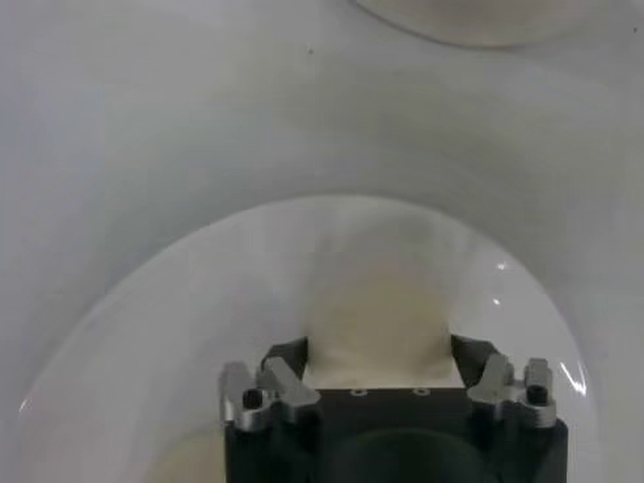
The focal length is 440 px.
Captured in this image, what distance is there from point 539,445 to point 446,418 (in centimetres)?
3.0

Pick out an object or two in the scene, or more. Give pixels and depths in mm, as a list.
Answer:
- cream-white bun [377, 315]: 239 mm
- plate [133, 368]: 217 mm

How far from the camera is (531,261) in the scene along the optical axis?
0.877ft

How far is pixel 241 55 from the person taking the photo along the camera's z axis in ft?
0.775

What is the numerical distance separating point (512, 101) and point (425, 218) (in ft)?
0.337

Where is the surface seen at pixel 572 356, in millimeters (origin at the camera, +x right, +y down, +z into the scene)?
(160, 73, 262)

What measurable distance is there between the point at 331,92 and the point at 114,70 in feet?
0.358

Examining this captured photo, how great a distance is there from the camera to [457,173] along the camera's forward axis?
258 mm

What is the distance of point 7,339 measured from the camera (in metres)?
0.214

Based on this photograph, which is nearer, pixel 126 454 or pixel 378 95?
pixel 126 454

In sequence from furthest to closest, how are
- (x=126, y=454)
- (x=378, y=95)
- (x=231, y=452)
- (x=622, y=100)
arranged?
1. (x=622, y=100)
2. (x=378, y=95)
3. (x=126, y=454)
4. (x=231, y=452)

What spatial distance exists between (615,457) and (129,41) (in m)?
0.391

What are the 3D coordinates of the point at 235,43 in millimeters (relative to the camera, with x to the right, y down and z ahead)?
(-45, -104, 236)

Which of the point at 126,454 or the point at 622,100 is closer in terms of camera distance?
the point at 126,454

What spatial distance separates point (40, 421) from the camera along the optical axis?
0.207m

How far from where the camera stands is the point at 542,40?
27.0 centimetres

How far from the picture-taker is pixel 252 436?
0.462ft

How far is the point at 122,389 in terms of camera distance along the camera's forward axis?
0.216m
